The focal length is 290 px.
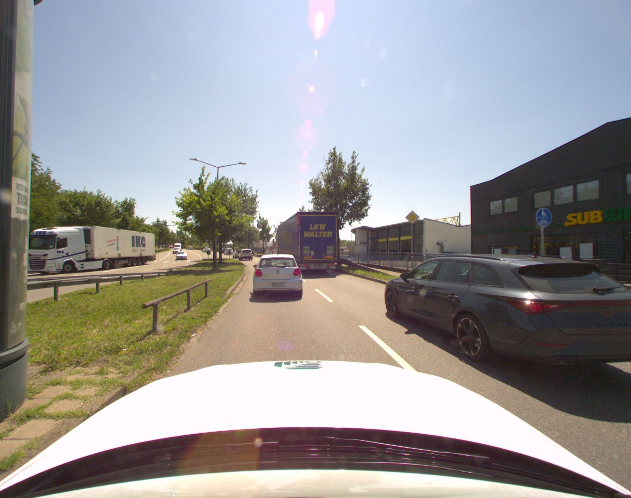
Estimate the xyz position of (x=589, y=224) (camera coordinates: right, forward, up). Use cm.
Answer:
(1504, 1744, 133)

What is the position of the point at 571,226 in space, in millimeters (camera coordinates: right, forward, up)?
(14726, 18201, 1262)

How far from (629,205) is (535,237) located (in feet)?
24.4

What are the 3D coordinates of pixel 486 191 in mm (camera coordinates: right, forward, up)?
(13038, 23682, 4375)

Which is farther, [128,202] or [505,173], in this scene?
[128,202]

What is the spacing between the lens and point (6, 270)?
7.31 feet

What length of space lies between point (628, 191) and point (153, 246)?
4281cm

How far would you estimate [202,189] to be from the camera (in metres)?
22.6

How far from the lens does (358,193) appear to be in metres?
24.0

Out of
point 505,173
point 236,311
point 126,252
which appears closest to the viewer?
point 236,311

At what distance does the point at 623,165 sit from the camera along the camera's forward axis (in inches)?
631

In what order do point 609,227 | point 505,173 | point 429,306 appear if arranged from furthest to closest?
point 505,173 > point 609,227 > point 429,306

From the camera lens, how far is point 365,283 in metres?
13.8

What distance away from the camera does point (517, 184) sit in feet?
70.5

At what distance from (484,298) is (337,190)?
62.5ft

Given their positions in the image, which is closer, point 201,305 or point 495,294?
point 495,294

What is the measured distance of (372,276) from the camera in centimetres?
1533

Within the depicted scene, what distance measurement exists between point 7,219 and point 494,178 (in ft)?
87.0

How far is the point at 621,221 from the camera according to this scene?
16054mm

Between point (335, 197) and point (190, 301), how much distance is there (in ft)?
55.5

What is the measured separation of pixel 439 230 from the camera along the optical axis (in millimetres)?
37834

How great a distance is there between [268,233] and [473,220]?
41044mm
